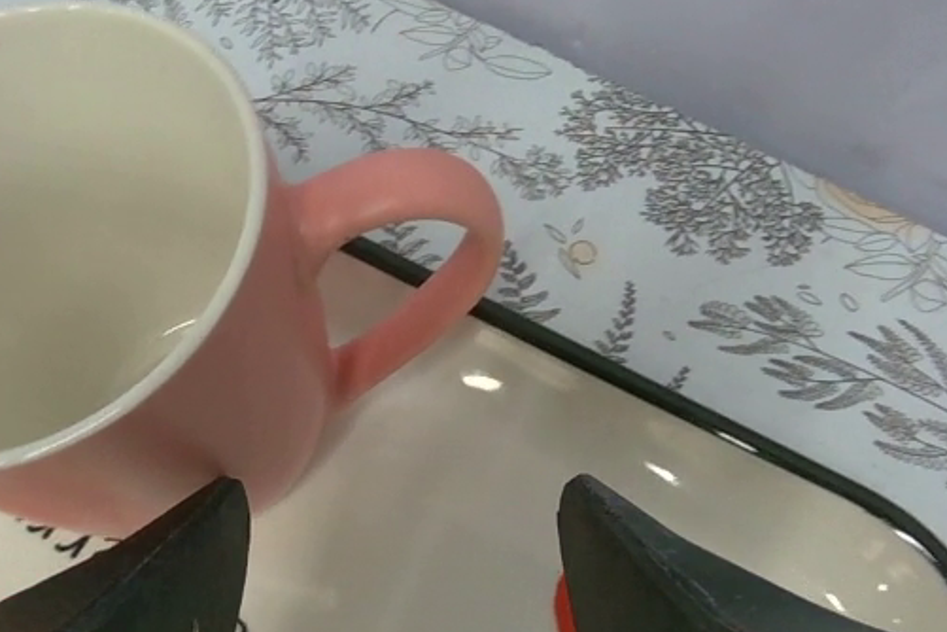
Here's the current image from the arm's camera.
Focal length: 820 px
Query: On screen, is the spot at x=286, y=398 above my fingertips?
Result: yes
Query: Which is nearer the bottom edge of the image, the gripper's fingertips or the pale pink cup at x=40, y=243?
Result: the gripper's fingertips
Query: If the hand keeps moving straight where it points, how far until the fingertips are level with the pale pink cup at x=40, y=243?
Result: around 4.6 centimetres
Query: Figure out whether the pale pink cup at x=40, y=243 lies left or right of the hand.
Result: left
